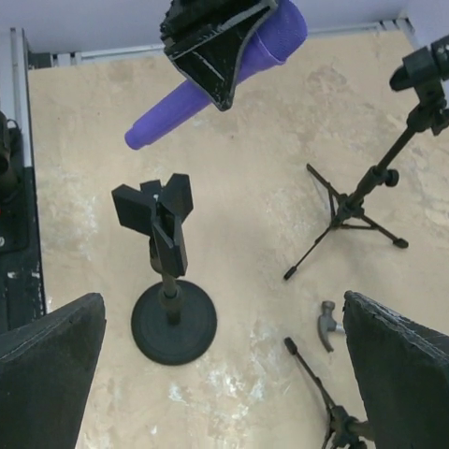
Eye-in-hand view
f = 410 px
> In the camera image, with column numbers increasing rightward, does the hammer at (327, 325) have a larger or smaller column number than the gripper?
Larger
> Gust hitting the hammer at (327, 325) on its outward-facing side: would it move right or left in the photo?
Left
